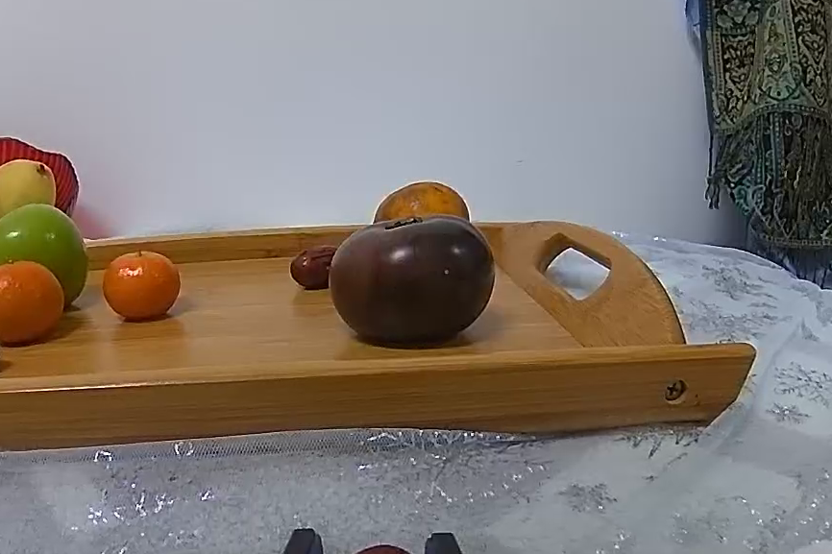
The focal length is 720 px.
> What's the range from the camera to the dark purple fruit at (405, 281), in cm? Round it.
about 26cm
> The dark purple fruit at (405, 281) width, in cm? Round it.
about 6cm
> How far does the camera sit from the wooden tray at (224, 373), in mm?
about 208mm
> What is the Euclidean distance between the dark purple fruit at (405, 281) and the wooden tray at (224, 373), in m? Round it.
about 0.08m
